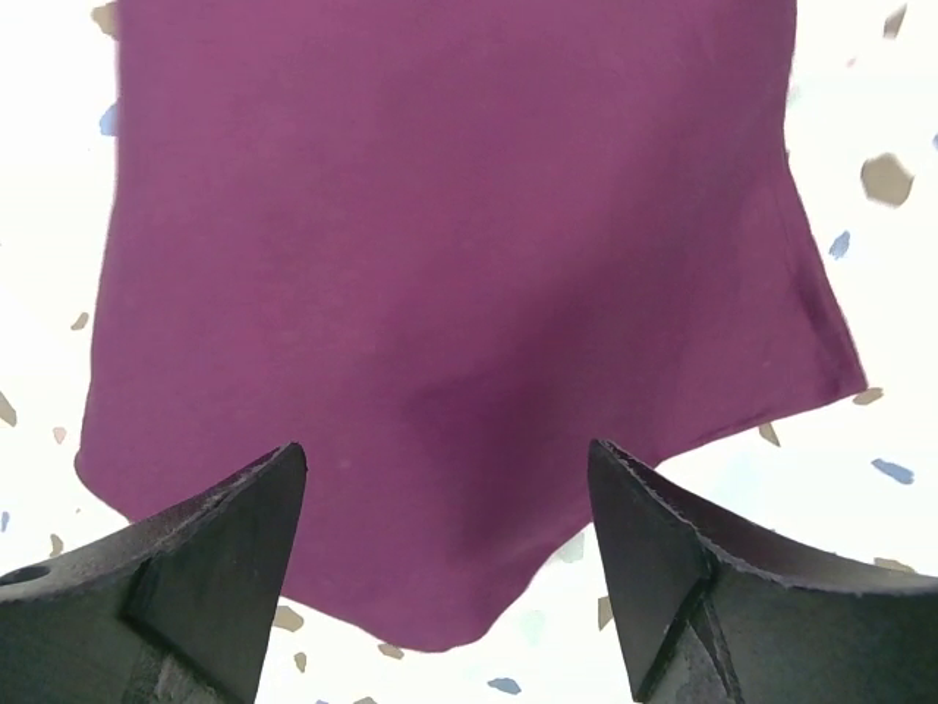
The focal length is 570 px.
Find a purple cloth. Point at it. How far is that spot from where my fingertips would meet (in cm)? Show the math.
Where the fingertips would meet: at (446, 451), depth ≈ 14.8 cm
Purple cloth: at (434, 242), depth ≈ 20.0 cm
Forward = object depth − fingertip depth = 20.0 − 14.8 = 5.2 cm
Right of the fingertips ≈ -0.7 cm
Down from the fingertips ≈ -6.4 cm
Straight-line distance = √(forward² + right² + down²) = √(5.2² + (-0.7)² + (-6.4)²) = 8.3 cm
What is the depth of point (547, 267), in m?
0.198
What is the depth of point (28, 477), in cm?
30.3
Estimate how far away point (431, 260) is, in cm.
20.1
